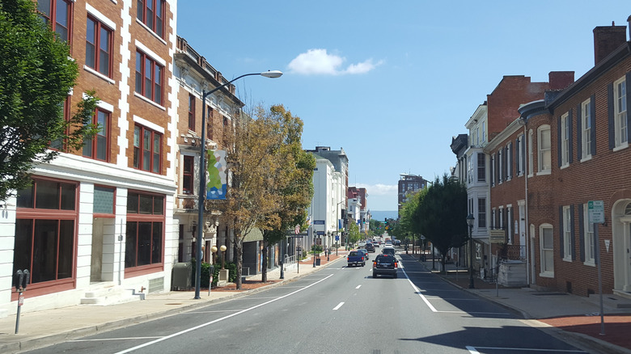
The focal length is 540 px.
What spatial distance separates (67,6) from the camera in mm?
18875

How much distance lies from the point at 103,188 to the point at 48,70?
1123 cm

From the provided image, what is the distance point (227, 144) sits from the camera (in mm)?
30547

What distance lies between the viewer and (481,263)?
45.2m

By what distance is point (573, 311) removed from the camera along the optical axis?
712 inches

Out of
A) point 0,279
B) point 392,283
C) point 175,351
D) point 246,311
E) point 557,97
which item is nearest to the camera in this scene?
point 175,351

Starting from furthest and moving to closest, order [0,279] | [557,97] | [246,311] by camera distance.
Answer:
[557,97] > [246,311] > [0,279]

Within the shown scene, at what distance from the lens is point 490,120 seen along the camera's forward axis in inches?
1634

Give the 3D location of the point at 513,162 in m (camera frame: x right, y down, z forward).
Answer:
(12.27, -0.93, 33.22)

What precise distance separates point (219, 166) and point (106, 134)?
594 cm

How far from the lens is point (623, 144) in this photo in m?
18.6

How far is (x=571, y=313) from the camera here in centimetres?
1767

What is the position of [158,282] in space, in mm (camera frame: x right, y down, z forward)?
(-7582, 5113, 25938)

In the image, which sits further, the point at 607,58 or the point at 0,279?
the point at 607,58

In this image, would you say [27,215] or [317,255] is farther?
[317,255]

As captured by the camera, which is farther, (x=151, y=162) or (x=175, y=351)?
(x=151, y=162)

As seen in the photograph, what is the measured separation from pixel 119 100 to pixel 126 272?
7335 millimetres

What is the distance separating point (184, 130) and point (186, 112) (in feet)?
3.53

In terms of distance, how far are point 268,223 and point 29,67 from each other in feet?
76.0

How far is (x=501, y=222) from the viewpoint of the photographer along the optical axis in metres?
37.6

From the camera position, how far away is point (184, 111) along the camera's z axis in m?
29.0

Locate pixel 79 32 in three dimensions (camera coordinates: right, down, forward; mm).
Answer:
(-8525, -5220, 19359)

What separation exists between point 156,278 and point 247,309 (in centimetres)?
837
